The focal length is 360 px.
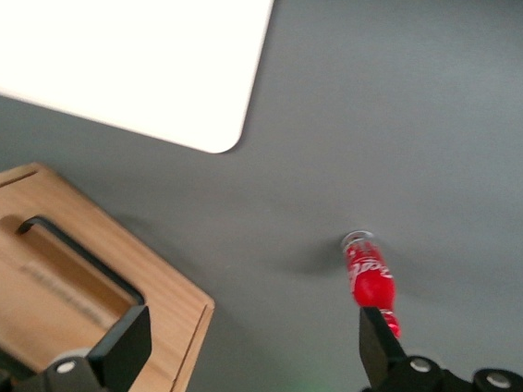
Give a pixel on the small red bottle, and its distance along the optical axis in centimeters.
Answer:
[370,279], 41.3 centimeters

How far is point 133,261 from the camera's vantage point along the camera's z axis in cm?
51.5

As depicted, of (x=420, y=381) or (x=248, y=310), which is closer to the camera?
(x=420, y=381)

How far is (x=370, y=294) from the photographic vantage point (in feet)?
1.32

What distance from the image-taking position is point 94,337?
0.39 meters

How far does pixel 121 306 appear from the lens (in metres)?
0.44

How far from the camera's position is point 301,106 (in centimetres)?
46.9

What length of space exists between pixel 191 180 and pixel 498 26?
441mm

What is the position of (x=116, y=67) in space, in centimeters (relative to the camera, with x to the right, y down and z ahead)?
(-19.2, -17.0, 47.2)

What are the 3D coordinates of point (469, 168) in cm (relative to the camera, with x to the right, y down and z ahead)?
(28.6, -3.7, 47.7)

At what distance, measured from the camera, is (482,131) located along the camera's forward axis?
18.04 inches

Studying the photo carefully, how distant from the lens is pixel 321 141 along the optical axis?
48.2cm

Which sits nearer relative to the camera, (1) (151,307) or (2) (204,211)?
(1) (151,307)

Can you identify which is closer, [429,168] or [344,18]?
[344,18]

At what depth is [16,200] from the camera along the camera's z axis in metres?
0.45

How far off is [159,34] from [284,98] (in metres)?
0.18

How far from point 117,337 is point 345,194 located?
42.5cm

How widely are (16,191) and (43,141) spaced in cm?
9.7
